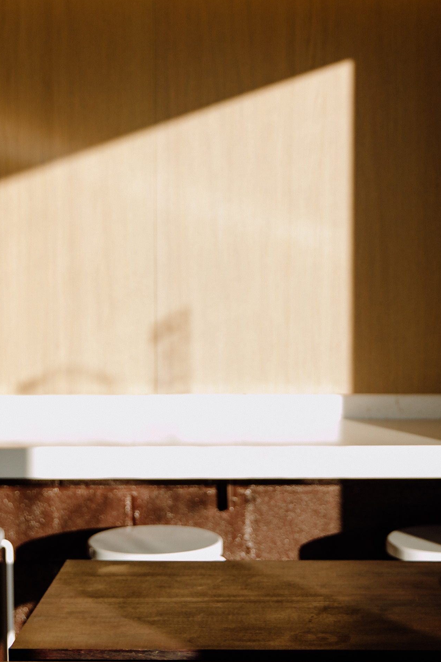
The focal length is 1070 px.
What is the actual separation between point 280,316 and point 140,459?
946 mm

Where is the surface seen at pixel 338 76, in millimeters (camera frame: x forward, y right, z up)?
(3573, 399, 860)

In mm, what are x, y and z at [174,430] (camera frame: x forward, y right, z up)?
(3304, -138, -301)

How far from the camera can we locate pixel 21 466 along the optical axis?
2.92m

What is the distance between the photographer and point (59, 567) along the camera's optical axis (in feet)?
10.6

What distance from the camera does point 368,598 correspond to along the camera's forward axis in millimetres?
1924

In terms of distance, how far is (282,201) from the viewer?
362 cm

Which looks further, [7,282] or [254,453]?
[7,282]

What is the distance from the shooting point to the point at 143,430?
10.9 feet

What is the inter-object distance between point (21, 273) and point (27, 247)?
0.30ft

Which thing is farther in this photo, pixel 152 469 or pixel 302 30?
pixel 302 30

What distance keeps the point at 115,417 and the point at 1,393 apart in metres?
0.41

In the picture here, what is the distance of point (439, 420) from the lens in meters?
3.54

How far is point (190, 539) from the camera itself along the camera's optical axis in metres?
2.77

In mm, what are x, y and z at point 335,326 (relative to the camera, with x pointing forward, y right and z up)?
(3622, 389, 14)

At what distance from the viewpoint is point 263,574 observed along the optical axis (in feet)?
6.87

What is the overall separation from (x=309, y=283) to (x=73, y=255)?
812 millimetres

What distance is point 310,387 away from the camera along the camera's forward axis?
3.65 meters

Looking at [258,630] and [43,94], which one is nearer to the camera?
[258,630]

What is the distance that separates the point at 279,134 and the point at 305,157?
0.12 meters

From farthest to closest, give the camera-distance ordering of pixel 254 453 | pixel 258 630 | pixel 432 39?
1. pixel 432 39
2. pixel 254 453
3. pixel 258 630

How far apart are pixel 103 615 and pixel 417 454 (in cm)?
125

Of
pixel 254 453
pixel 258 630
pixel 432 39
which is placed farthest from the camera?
pixel 432 39
